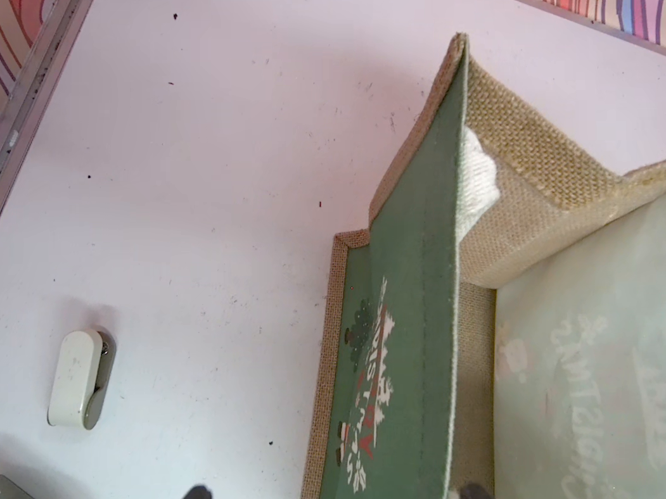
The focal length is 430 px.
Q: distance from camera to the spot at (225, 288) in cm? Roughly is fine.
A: 36 cm
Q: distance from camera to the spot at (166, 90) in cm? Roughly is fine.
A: 40 cm
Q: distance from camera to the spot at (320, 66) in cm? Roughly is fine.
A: 45 cm
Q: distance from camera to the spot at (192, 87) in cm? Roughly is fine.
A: 41 cm
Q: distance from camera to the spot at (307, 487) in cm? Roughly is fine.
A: 33 cm
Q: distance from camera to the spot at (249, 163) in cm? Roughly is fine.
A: 40 cm
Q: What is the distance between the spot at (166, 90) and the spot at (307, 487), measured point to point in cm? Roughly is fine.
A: 35 cm
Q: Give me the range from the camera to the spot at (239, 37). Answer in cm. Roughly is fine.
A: 44 cm
